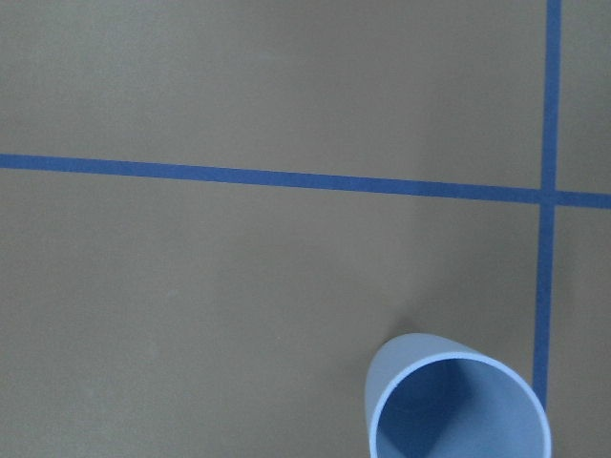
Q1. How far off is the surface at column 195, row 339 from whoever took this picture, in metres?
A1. 0.303 metres.

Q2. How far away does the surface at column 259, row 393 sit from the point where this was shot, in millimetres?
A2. 301 millimetres.

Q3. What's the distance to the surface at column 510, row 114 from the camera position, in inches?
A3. 11.9 inches.

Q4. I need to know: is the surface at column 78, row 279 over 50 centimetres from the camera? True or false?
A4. False.

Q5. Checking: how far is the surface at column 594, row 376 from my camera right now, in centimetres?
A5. 29.4 centimetres.

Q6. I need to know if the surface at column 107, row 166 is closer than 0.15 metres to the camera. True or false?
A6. False.

